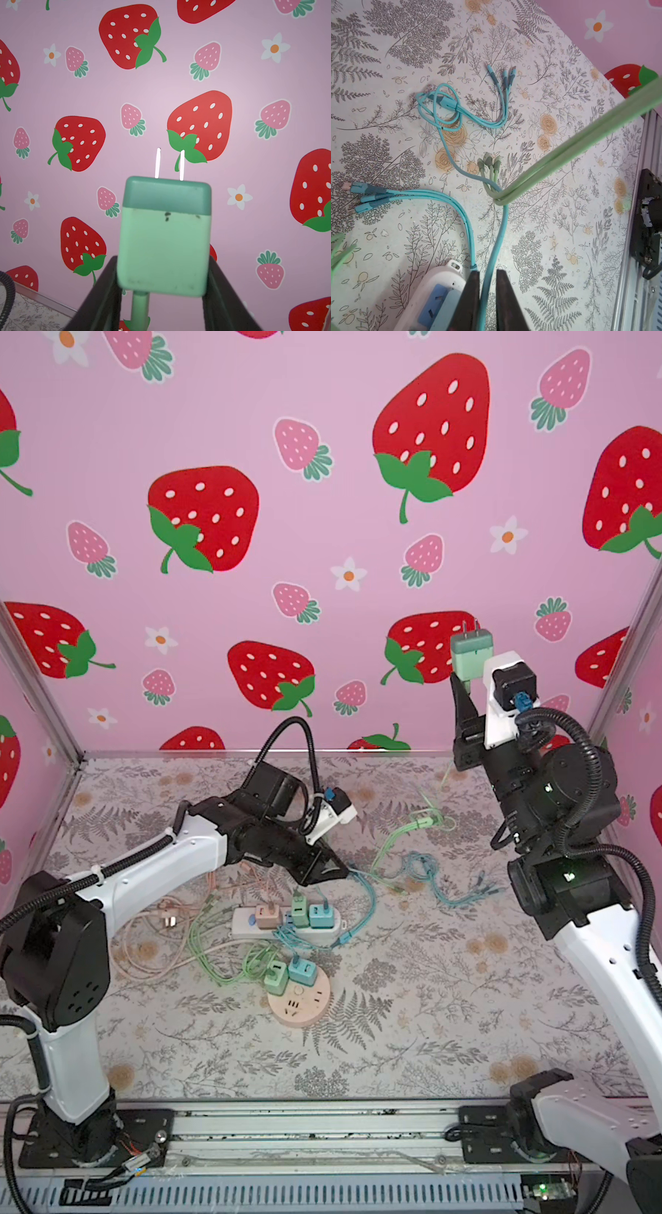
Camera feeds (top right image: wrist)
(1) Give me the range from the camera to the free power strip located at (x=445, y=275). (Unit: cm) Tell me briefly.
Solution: Estimated at 19.1 cm.
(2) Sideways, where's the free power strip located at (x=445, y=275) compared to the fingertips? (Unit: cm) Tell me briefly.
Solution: Close to 4.3 cm to the left.
